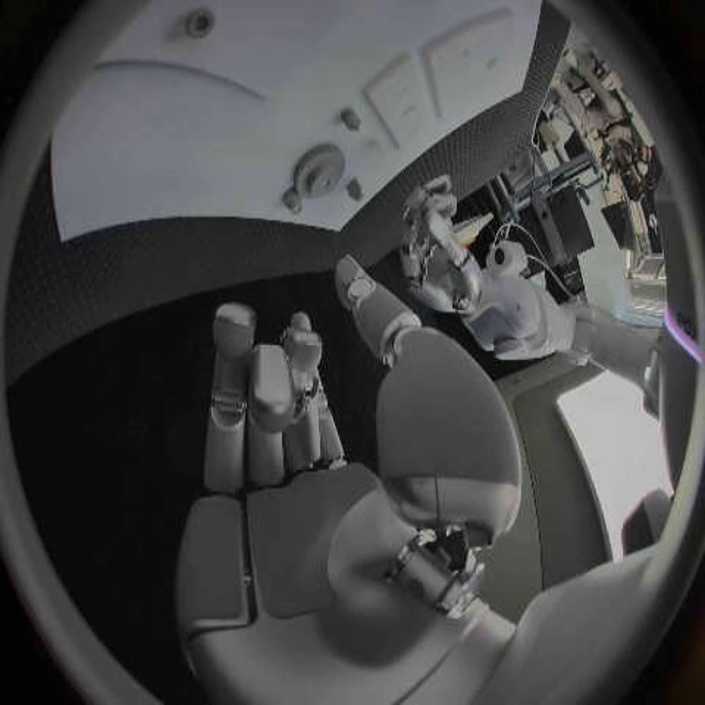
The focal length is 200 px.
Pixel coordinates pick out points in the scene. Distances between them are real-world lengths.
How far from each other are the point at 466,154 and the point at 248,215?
1.344 ft

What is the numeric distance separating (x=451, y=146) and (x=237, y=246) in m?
0.37

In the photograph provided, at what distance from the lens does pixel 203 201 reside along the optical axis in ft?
0.44

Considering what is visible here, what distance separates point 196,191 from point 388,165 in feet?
0.81

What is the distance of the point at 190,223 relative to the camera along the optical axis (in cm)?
14.4

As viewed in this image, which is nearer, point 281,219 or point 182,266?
point 182,266

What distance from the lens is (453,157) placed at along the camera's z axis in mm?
277

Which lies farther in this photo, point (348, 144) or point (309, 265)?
point (309, 265)

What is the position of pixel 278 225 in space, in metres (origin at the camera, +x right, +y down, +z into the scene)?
(-0.096, -0.141, 0.244)

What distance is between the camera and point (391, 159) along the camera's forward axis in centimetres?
22.7

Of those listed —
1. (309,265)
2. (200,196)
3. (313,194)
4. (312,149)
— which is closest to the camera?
(200,196)

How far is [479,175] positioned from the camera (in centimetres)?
39.1

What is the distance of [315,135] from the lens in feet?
0.47

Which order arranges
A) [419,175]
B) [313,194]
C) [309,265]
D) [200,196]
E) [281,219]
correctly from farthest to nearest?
1. [309,265]
2. [419,175]
3. [281,219]
4. [313,194]
5. [200,196]

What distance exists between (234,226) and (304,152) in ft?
0.35

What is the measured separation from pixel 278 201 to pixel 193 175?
0.355ft

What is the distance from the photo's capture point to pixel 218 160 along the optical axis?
0.11 meters

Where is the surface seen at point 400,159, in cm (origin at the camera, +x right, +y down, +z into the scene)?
(7.8, -22.7, 23.4)

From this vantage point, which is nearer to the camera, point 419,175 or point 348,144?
point 348,144

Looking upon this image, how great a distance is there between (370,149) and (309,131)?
0.09 metres

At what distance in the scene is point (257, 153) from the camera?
12.8 cm

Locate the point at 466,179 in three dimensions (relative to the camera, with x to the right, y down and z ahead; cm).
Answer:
(31.4, -36.3, 39.1)

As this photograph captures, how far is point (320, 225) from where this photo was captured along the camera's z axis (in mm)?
306
